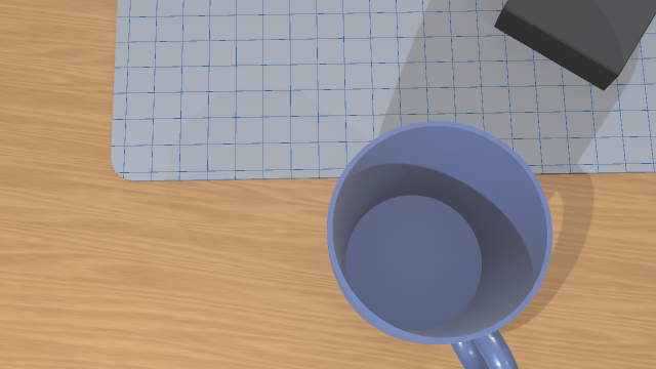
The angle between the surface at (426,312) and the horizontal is 0°.
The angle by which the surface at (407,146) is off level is 88°.
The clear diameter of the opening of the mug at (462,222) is 8 centimetres.
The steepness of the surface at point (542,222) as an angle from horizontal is 88°.
